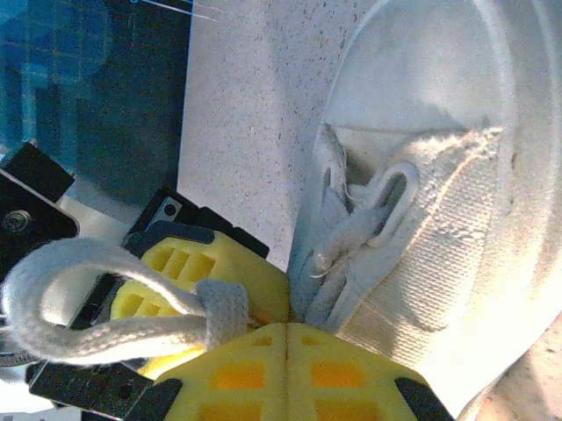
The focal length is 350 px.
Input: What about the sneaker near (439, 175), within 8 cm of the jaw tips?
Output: Yes
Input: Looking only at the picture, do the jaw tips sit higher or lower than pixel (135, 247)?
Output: Lower
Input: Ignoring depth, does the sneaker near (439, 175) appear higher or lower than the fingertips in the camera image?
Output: Higher
